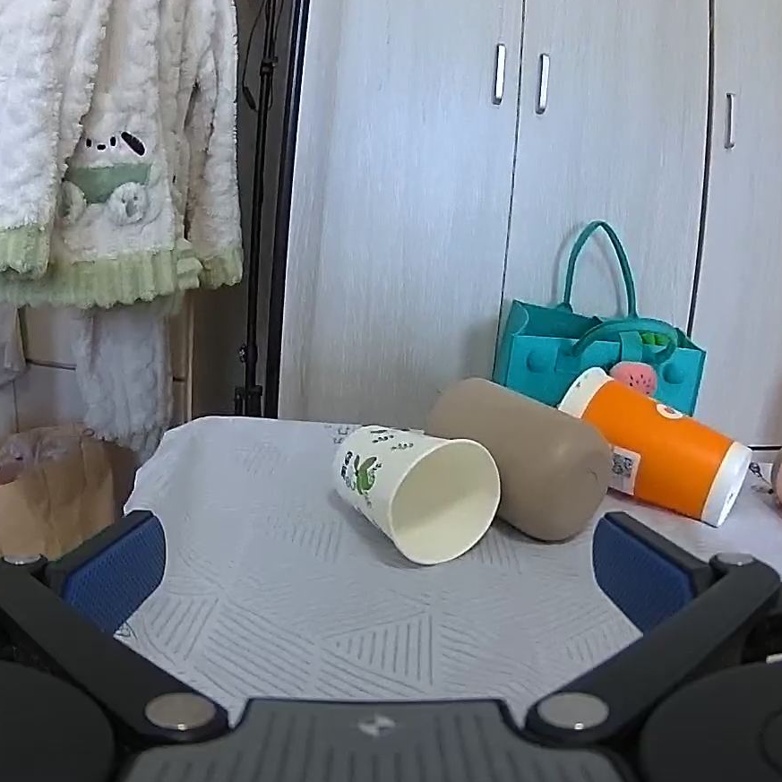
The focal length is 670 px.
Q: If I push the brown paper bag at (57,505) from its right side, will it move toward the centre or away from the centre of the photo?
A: away from the centre
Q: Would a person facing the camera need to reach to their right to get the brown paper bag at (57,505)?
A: yes
